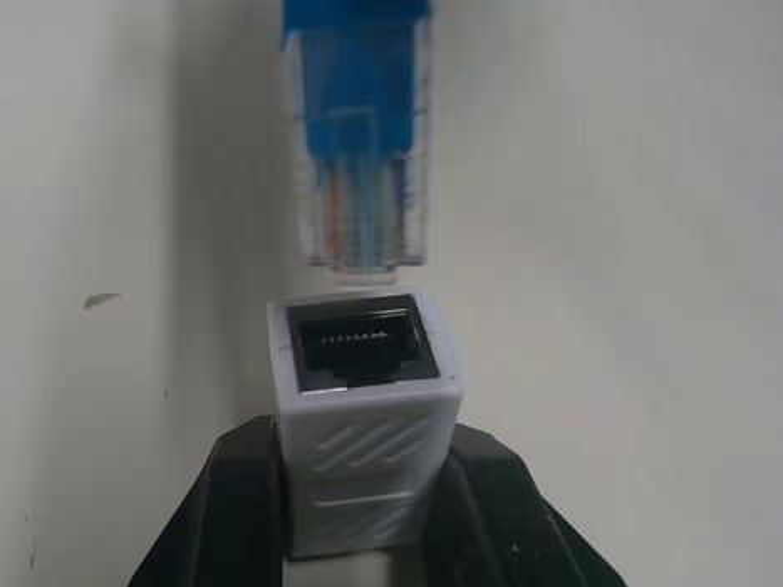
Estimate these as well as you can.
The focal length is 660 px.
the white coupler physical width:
20 millimeters
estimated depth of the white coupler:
74 millimeters
